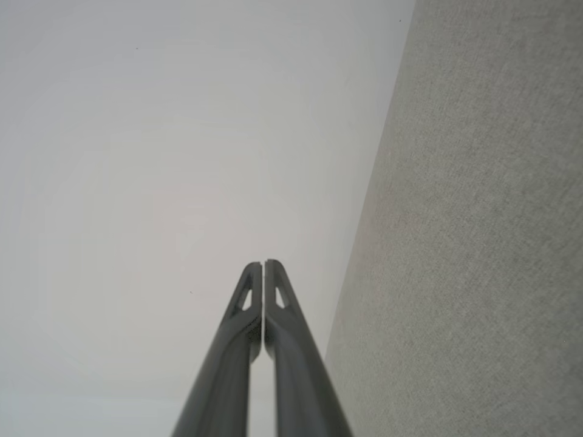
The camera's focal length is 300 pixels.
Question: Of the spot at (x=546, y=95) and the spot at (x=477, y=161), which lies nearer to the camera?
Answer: spot at (x=546, y=95)

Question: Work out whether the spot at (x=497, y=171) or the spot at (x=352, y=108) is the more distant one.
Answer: spot at (x=352, y=108)

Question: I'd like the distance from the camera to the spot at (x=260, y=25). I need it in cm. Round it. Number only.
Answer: 44

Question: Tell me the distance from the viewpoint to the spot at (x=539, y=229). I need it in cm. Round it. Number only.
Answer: 16

